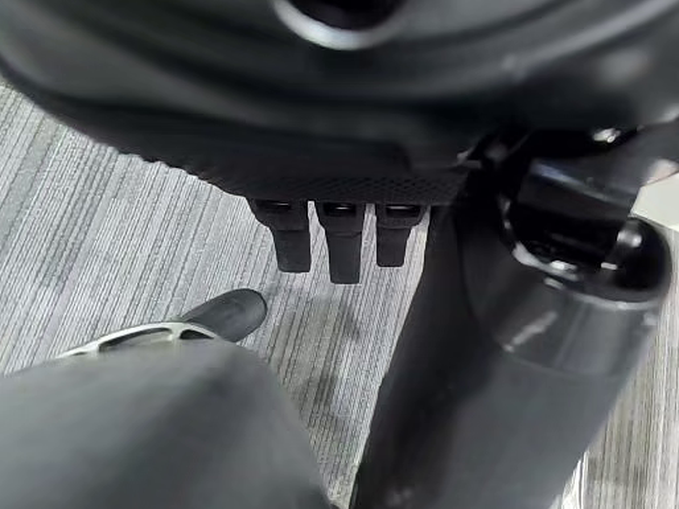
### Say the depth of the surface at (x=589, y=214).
~5.6 centimeters

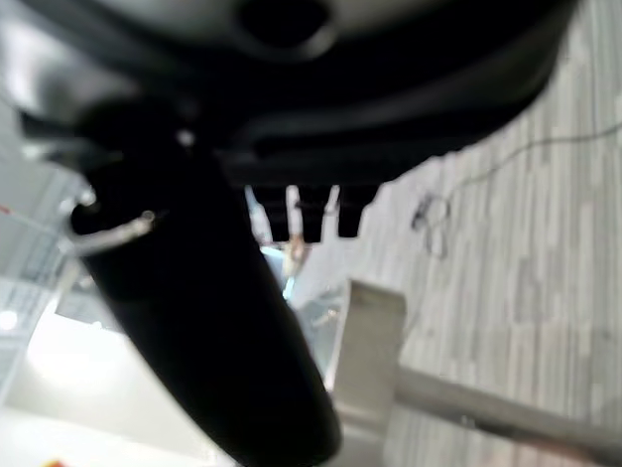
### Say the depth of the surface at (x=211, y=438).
~6.1 centimeters

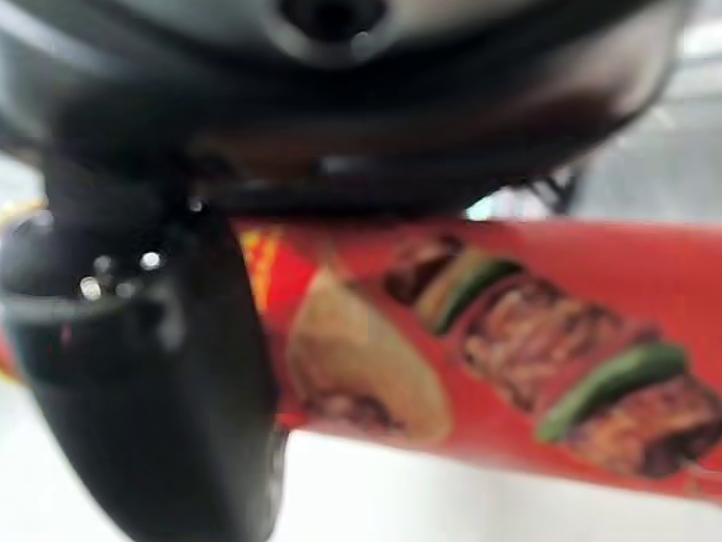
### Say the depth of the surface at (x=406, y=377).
~7.0 centimeters

